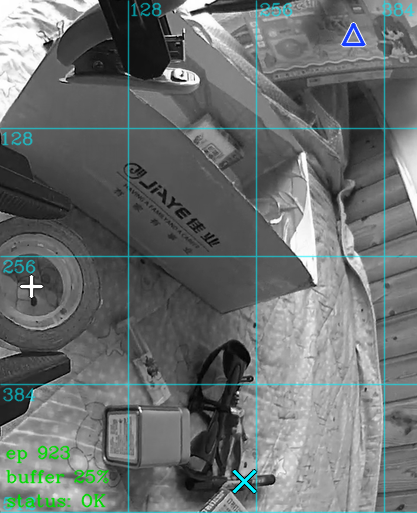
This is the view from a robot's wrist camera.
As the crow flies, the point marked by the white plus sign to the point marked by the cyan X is 329 mm.
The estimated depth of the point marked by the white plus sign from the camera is 110 mm.
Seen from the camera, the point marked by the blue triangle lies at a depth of 815 mm.
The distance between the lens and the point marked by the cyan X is 329 mm.
